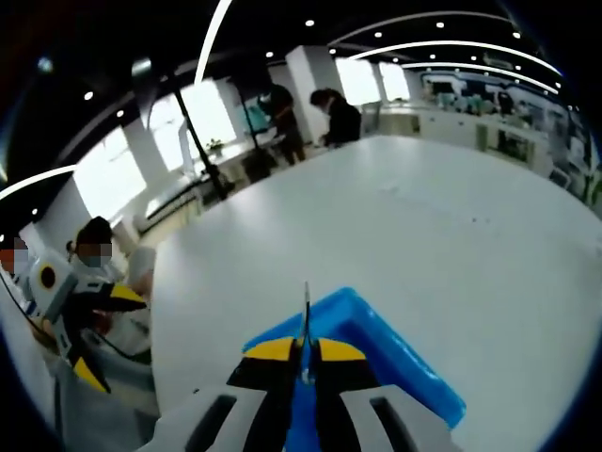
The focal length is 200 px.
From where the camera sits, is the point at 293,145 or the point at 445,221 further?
the point at 293,145

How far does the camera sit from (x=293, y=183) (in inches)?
24.11

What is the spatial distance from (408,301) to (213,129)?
404.8 cm

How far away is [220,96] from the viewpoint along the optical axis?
9.294ft

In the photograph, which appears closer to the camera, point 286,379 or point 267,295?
point 286,379

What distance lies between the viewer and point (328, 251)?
1.050 ft

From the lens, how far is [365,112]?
4.274 ft

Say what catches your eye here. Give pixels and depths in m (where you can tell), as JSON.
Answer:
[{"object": "container", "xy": [387, 354], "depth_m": 0.159}, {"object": "tweezers", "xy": [306, 315]}]

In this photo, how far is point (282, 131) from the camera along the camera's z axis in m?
2.078

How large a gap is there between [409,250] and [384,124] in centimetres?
319.8

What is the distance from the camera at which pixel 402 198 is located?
38.7 centimetres

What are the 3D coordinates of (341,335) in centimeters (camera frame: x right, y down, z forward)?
(4.2, 10.5, 20.0)

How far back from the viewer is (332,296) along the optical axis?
0.621ft

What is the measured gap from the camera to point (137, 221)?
2874 millimetres

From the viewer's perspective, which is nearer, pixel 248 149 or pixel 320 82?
pixel 248 149

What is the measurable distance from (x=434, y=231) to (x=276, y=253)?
282 mm

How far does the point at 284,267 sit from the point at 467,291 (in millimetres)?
275

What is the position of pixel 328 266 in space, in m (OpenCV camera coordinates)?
(0.038, 0.039, 0.294)
